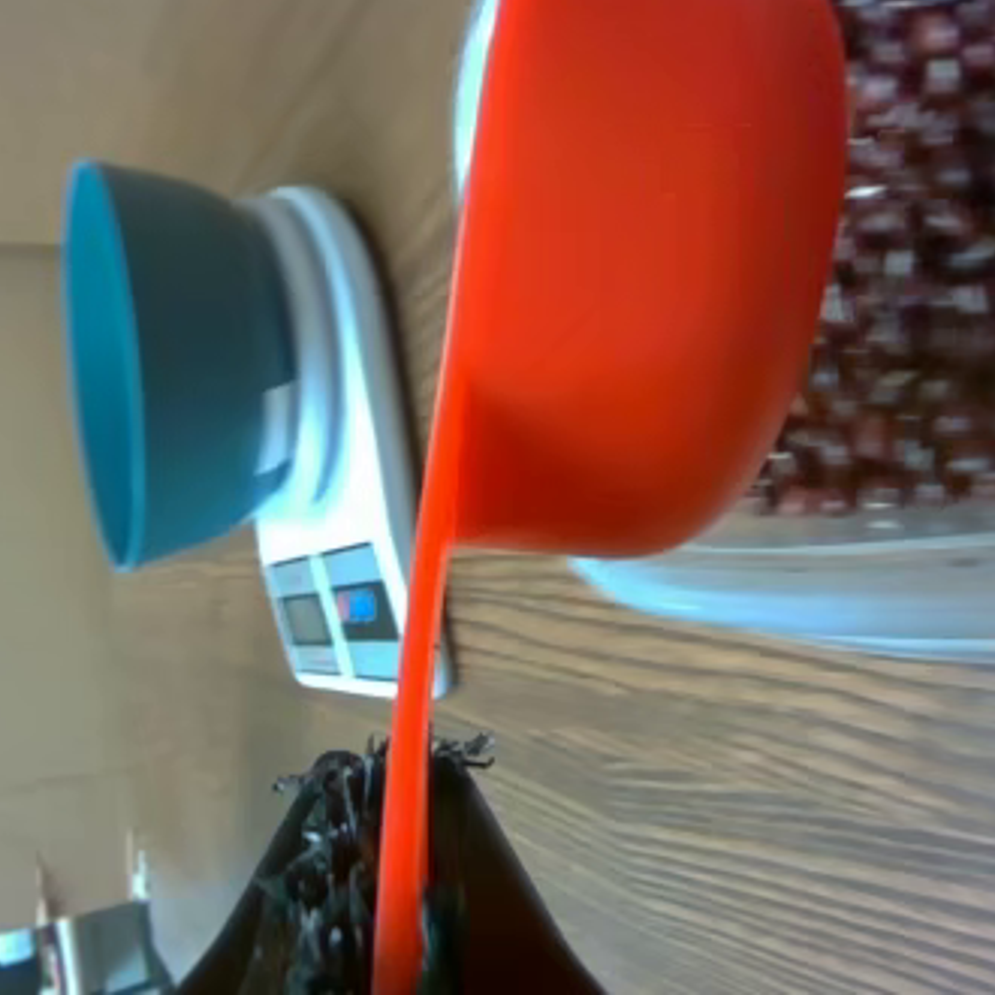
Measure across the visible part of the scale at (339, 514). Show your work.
Real size: about 21.0 cm
Edge pixels: (323, 195), (341, 690)
Apparent size = sqrt((341 - 323)^2 + (690 - 195)^2) = 495 px
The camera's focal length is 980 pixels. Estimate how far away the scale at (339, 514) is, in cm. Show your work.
Distance from the camera = focal length * real size / apparent size = 980 * 21.0 / 495 = 41.6 cm
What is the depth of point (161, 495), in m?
0.343
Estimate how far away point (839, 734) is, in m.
0.206
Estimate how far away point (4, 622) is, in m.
1.083
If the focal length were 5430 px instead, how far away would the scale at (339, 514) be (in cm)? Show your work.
Distance from the camera = focal length * real size / apparent size = 5430 * 21.0 / 495 = 230.4 cm
